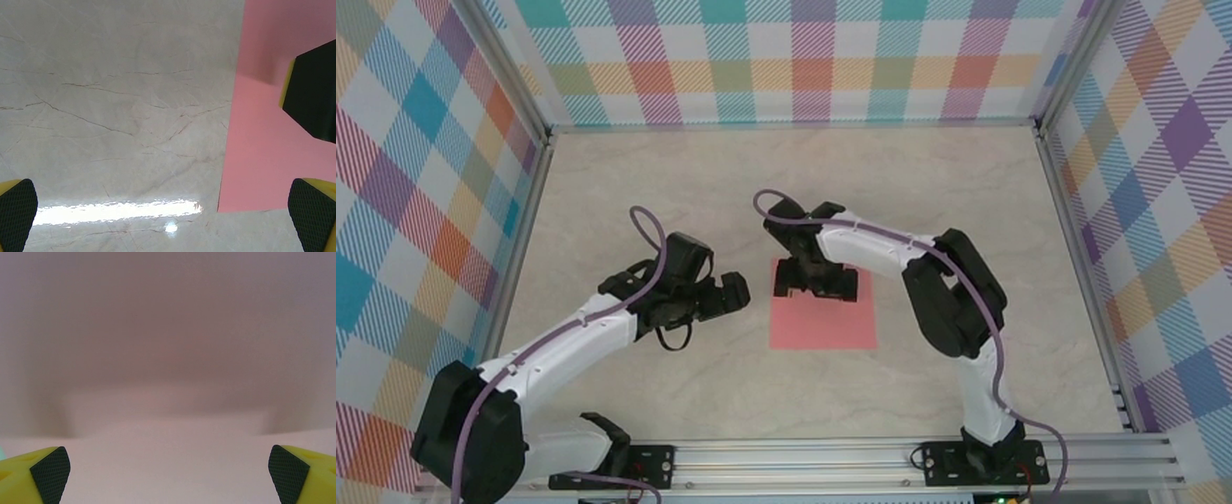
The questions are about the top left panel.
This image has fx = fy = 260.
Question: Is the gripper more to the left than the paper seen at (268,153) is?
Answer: yes

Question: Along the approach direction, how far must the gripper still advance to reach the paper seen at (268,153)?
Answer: about 4.2 in

